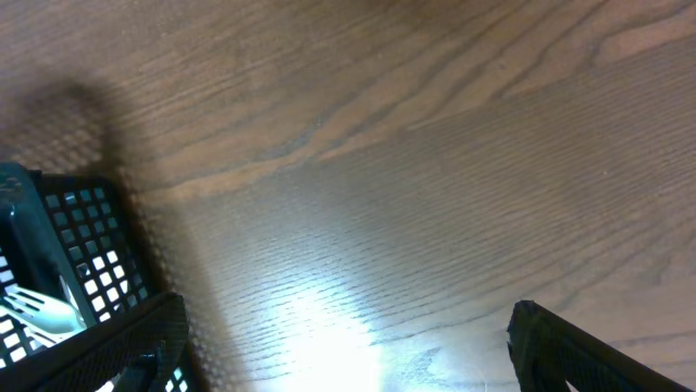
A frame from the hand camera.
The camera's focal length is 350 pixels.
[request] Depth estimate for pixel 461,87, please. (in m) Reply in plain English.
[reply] From the lens, pixel 461,87 is about 0.267 meters away.
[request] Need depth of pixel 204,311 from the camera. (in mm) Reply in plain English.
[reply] Relative to the camera, pixel 204,311 sits at a depth of 306 millimeters.
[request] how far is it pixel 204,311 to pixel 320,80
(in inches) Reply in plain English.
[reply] Going straight from pixel 204,311 to pixel 320,80 covers 8.6 inches.
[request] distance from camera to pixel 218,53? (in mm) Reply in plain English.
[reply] The camera is separated from pixel 218,53 by 274 millimeters.
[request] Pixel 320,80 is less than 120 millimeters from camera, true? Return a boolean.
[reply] False
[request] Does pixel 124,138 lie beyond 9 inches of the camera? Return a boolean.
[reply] True
